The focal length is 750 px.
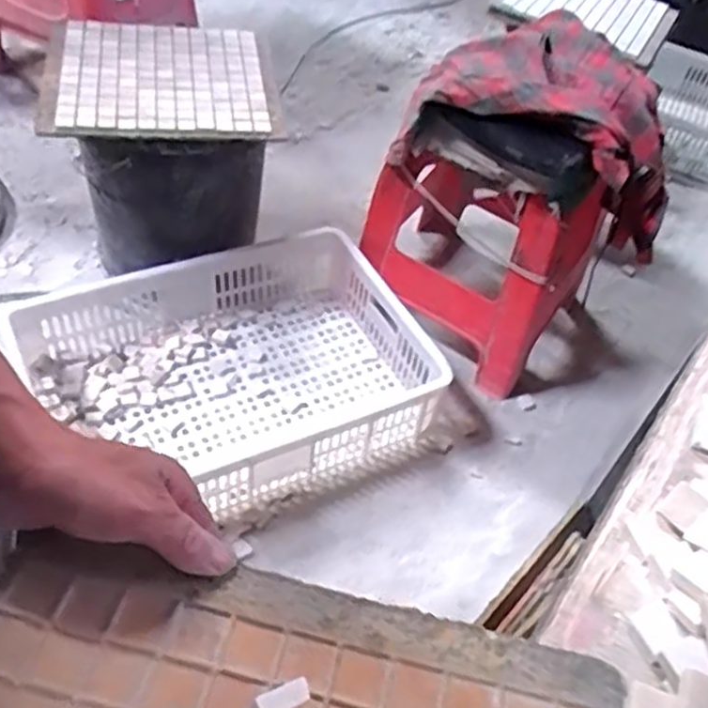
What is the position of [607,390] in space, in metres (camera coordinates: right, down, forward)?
(0.474, 0.067, 1.390)

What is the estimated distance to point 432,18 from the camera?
2.44 m

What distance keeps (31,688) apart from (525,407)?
1.12 meters

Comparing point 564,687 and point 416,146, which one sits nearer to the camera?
point 564,687

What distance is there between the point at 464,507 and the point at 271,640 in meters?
0.87

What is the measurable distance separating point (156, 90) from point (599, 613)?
3.505ft

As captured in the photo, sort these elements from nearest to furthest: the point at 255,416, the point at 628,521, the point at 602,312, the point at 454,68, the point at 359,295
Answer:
the point at 628,521 < the point at 454,68 < the point at 255,416 < the point at 359,295 < the point at 602,312

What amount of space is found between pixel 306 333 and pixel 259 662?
41.10 inches

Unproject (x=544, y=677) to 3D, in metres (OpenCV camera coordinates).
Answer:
(0.097, 0.165, 0.383)

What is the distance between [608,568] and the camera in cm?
44.3

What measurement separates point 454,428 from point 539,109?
0.56 metres

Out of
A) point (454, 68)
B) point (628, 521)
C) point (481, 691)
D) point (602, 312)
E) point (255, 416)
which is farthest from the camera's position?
point (602, 312)

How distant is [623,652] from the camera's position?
0.40m

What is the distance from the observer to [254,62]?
4.270 ft

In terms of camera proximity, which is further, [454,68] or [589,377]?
[589,377]

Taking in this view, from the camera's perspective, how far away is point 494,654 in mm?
391

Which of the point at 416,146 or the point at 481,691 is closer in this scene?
the point at 481,691

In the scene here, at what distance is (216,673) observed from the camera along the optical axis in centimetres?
36.8

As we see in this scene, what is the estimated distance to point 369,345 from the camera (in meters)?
1.36

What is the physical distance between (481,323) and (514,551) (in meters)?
0.38

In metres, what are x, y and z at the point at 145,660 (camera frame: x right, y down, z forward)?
(-0.100, 0.147, 0.369)

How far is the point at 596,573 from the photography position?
44.2 cm

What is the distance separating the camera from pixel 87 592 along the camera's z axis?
0.39m
